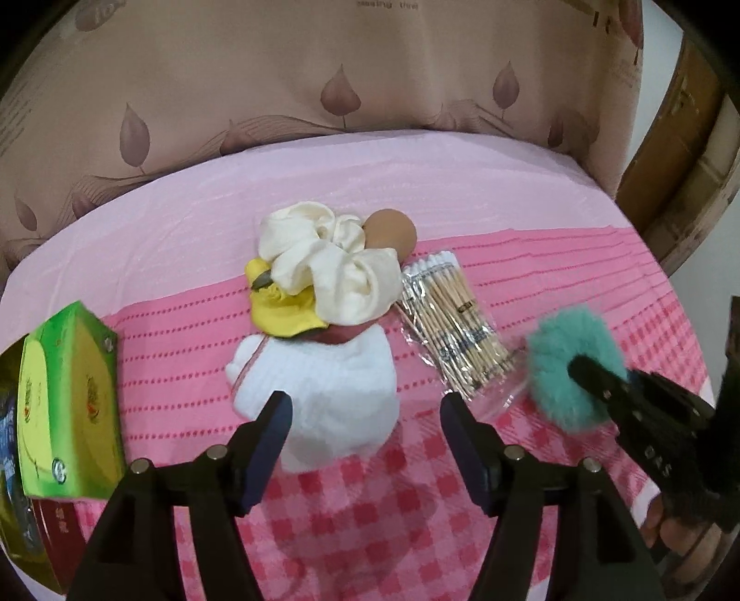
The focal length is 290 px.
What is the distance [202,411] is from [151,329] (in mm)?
83

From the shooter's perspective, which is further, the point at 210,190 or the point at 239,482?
the point at 210,190

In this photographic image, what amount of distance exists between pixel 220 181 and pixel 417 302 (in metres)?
0.254

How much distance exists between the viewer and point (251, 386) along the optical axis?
0.130 m

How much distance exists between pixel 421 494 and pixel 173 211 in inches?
13.08

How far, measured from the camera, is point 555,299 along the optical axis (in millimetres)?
203

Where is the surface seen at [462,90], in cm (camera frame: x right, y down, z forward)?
(13.3, -31.1, 27.8)

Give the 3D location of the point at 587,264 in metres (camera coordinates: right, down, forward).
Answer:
(0.241, -0.058, 0.233)

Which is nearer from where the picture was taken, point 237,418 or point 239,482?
point 239,482

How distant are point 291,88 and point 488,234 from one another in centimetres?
27.2

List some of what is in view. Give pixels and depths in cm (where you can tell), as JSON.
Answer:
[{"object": "cream scrunchie", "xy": [323, 268], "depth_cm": 13.9}, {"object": "green tissue box", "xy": [69, 402]}, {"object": "brown egg-shaped sponge", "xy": [391, 230], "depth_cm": 18.0}, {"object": "beige leaf-print curtain", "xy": [323, 69]}, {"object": "white sock", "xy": [333, 388], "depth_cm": 12.9}]

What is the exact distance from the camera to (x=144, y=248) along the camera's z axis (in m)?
0.210

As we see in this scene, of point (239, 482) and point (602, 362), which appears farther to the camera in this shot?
point (602, 362)

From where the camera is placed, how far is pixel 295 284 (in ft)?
0.474

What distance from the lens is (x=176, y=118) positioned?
0.212 metres

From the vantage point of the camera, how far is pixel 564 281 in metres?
0.215

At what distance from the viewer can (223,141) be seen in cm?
26.5

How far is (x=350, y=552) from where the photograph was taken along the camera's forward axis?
11.3cm
